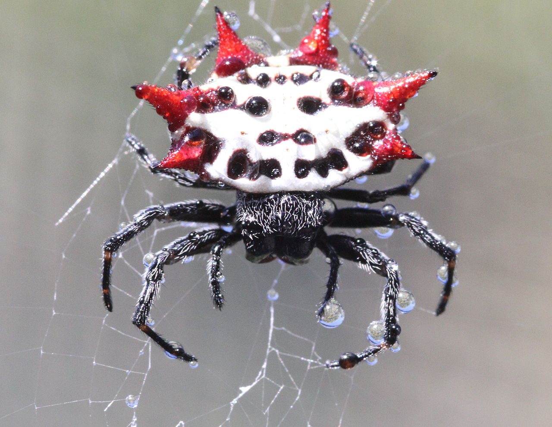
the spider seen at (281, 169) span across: 1.1 cm
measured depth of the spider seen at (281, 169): 2.9 cm
